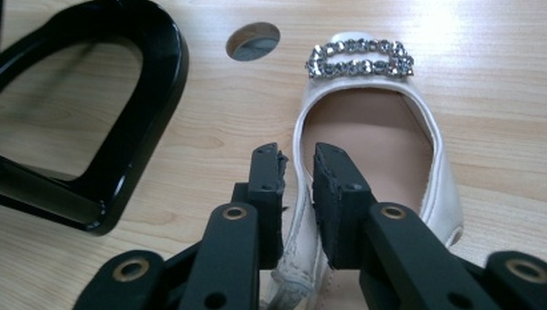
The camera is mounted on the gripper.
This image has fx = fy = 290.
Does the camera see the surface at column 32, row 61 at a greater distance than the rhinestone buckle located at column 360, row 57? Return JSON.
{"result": true}
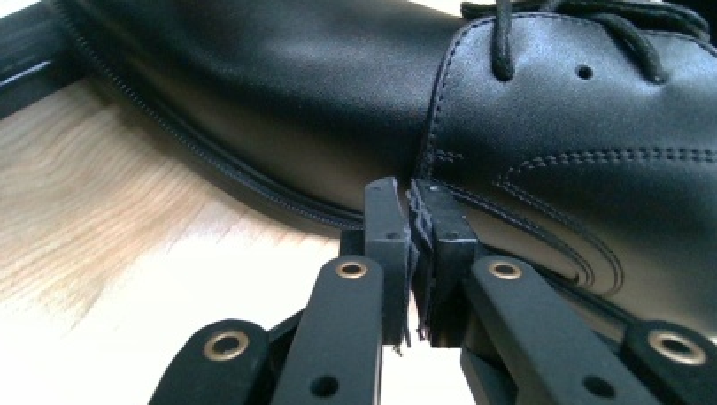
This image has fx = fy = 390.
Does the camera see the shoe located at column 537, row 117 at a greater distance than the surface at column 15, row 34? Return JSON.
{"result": false}
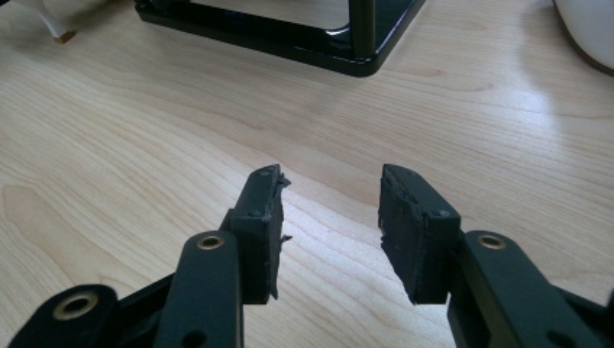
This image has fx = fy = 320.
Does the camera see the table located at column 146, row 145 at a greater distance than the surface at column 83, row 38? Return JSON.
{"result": false}
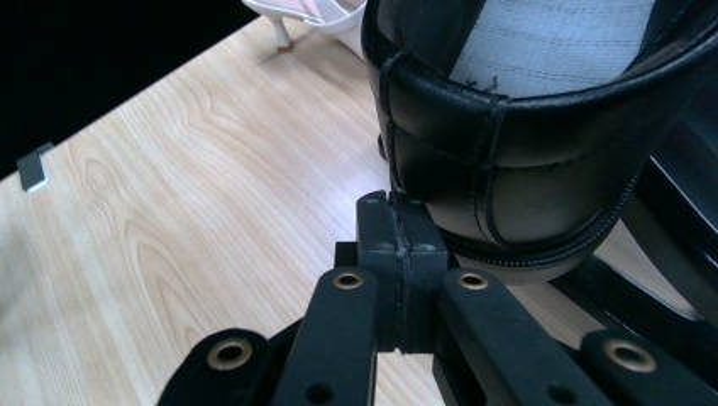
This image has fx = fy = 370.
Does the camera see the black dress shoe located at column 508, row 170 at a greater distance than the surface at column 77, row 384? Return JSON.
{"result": false}
